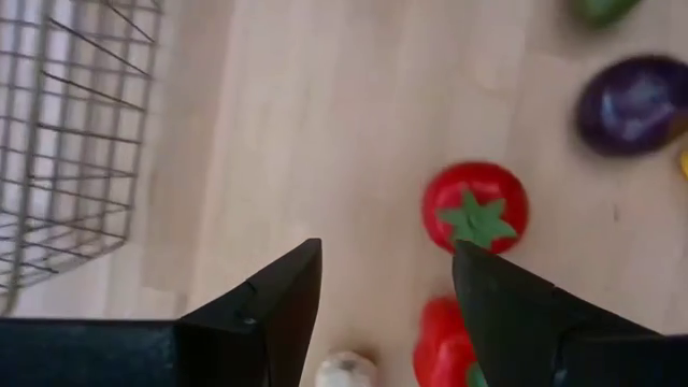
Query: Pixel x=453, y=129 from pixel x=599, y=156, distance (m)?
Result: 0.111
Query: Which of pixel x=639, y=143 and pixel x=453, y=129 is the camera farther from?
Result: pixel x=453, y=129
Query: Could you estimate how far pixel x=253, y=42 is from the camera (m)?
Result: 0.278
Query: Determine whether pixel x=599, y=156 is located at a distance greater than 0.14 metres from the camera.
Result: yes
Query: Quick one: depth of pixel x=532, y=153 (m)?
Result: 0.265
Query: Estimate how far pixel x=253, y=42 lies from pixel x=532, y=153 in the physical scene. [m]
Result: 0.236
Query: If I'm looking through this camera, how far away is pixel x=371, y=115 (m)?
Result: 0.273
